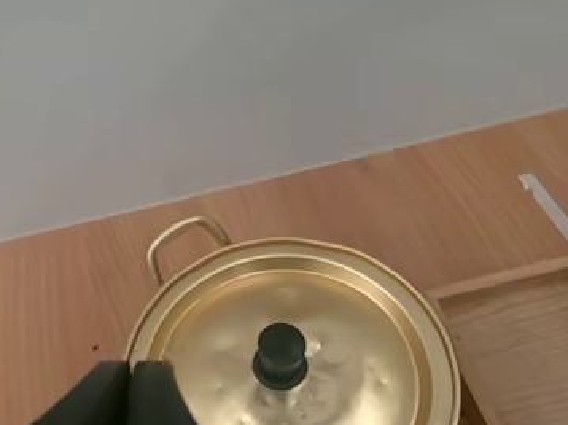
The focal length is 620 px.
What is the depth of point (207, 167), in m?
0.483
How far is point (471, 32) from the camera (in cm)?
43.4
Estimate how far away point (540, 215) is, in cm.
44.8
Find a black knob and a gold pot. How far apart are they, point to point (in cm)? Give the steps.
Black knob: pixel (279, 365), depth ≈ 29.2 cm
Gold pot: pixel (328, 408), depth ≈ 30.0 cm
Difference in the image plane ≈ 3.4 cm
Depth difference = 30.0 - 29.2 = 0.8 cm
Total distance = √(difference in the image plane² + depth difference²) = √(3.4² + 0.8²) = 3.5 cm
